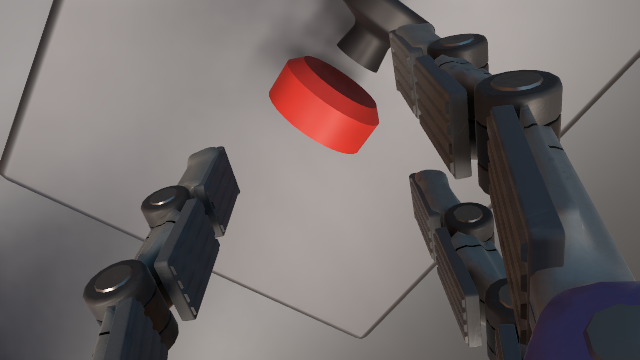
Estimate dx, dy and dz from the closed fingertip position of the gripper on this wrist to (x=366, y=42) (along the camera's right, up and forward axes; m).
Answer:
(0.023, 0.062, 0.056)

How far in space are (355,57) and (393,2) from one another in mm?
31

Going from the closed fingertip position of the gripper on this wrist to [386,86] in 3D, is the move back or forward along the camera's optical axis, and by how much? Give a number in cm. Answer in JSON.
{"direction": "forward", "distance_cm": 11.4}

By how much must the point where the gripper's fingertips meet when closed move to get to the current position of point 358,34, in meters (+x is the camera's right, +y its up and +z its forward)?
(0.019, 0.066, 0.057)

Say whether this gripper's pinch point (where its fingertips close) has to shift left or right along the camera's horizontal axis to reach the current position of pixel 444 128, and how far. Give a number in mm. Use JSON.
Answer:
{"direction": "right", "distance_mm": 27}

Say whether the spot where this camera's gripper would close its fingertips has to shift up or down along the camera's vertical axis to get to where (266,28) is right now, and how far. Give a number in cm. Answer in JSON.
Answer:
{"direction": "up", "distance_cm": 8.3}

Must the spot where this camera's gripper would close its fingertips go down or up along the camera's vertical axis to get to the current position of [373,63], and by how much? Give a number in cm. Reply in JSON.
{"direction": "up", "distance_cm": 5.4}

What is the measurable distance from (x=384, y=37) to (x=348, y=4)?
21mm

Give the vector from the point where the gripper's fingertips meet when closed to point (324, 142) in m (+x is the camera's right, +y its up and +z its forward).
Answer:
(0.003, 0.016, 0.061)

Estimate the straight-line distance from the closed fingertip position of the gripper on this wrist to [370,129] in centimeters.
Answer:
7.7

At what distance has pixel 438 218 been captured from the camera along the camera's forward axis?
0.14 metres

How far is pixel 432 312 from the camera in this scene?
1.234 feet

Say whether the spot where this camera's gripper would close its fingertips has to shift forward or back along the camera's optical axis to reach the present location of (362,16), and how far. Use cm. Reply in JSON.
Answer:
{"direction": "forward", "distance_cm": 4.3}

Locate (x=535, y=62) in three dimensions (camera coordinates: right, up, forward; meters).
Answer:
(0.125, 0.068, 0.256)

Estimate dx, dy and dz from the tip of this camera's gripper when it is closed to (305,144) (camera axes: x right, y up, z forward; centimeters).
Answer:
(-0.8, 2.1, 13.2)

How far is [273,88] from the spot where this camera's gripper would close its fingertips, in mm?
86

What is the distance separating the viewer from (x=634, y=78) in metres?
0.28

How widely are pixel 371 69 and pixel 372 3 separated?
33 millimetres

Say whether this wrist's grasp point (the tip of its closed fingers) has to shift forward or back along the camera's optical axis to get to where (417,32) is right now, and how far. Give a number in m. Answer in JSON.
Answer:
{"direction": "back", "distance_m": 0.018}

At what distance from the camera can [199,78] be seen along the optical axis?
0.845 ft
